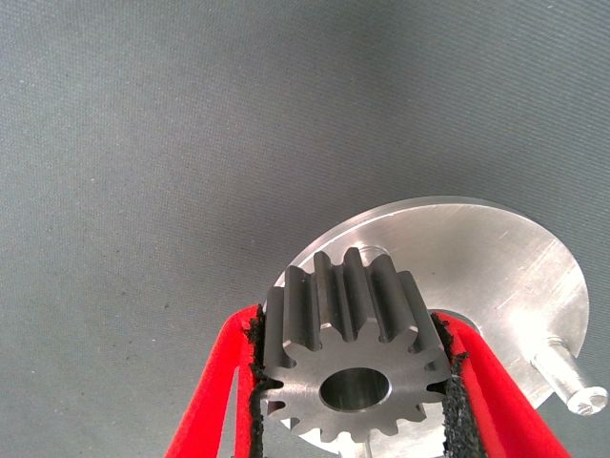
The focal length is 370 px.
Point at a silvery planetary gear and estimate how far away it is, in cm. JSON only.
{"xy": [351, 358], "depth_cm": 7.5}
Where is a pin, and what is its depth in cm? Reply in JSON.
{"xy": [573, 380], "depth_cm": 13.5}
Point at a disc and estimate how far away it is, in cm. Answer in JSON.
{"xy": [496, 277], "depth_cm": 13.3}
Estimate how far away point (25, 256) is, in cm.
12.8
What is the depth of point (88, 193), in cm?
12.0
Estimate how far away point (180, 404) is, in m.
0.164
